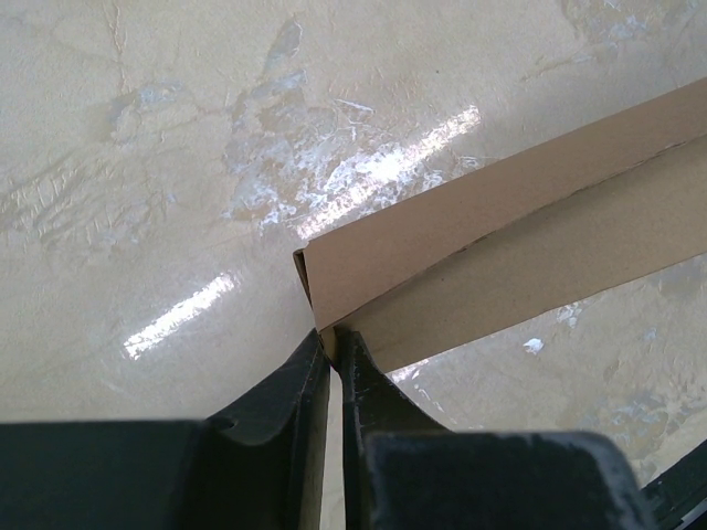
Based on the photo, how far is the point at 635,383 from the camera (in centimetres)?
25.0

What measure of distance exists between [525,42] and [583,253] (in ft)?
0.525

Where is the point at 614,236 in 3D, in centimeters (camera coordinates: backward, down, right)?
(-14.9, -1.1, 8.9)

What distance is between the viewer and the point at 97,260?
9.16 inches

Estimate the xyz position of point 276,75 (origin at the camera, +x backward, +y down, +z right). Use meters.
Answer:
(-0.239, -0.108, -0.047)

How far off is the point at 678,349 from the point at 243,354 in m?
0.253

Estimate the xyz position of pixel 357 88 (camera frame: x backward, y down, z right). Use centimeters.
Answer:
(-24.1, -10.1, -0.2)

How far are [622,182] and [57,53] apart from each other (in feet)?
0.930

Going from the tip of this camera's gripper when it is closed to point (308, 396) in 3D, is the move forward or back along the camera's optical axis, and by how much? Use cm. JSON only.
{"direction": "back", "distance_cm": 5.9}

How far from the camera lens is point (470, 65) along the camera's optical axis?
0.804ft

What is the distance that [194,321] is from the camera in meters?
0.236

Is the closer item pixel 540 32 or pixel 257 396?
pixel 257 396

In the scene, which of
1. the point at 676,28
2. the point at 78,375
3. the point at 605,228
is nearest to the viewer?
the point at 605,228

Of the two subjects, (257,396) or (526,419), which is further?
(526,419)

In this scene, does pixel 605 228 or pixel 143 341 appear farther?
pixel 143 341

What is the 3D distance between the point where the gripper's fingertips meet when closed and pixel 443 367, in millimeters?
114

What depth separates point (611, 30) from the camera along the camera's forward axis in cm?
25.0

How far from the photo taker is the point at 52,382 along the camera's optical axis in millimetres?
231

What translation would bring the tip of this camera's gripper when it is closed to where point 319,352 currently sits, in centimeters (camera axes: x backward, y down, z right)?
(3.0, -0.1, -0.3)

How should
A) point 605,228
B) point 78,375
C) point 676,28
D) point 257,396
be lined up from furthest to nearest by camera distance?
1. point 676,28
2. point 78,375
3. point 605,228
4. point 257,396

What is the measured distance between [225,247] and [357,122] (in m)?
0.101

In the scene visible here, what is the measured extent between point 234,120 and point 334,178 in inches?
2.49

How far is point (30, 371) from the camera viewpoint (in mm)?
230

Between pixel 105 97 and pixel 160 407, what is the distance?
173mm

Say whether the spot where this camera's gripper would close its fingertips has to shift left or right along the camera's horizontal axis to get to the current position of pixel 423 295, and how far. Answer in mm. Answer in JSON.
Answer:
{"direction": "right", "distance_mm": 29}

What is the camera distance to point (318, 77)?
240 millimetres

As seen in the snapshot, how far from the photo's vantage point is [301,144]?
0.785ft
